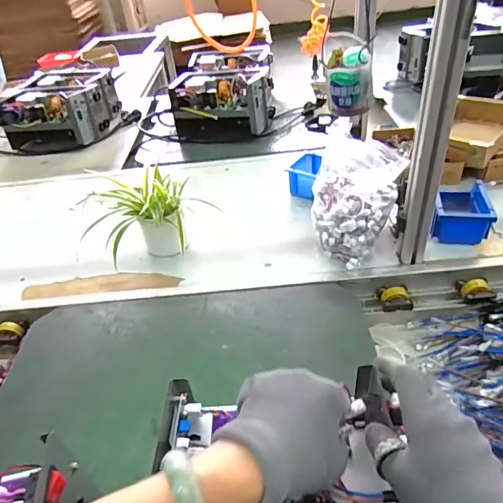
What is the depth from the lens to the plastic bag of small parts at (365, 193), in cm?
79.8
